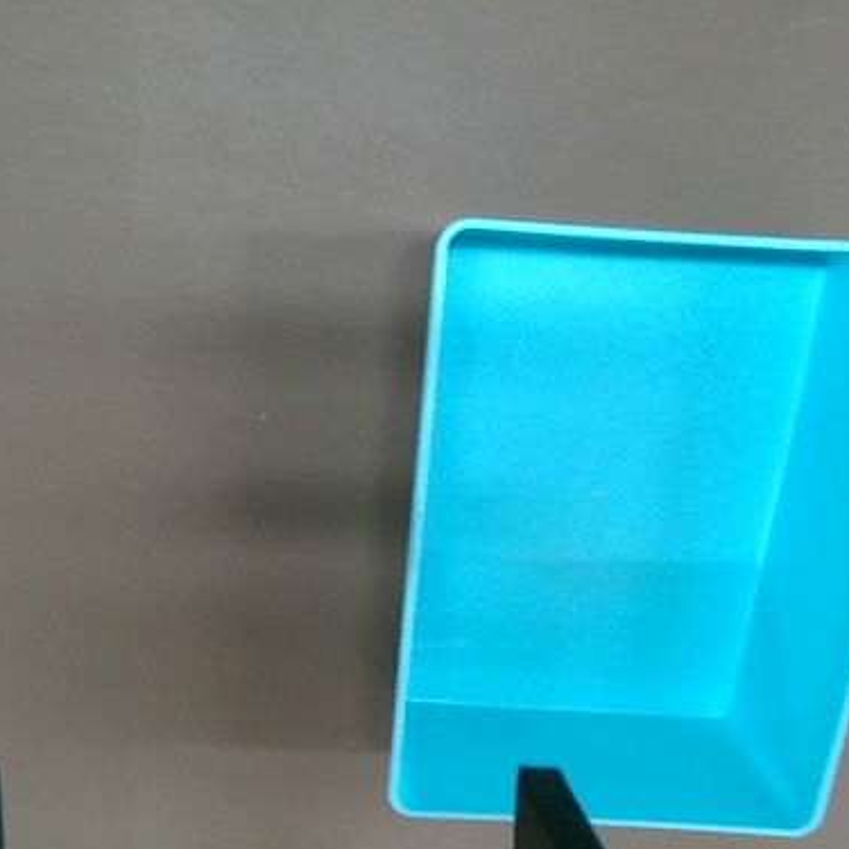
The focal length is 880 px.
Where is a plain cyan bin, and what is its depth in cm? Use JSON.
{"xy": [673, 422], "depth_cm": 51.5}
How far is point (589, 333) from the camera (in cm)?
50.0
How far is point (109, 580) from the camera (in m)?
0.55
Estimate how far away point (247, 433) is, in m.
0.52
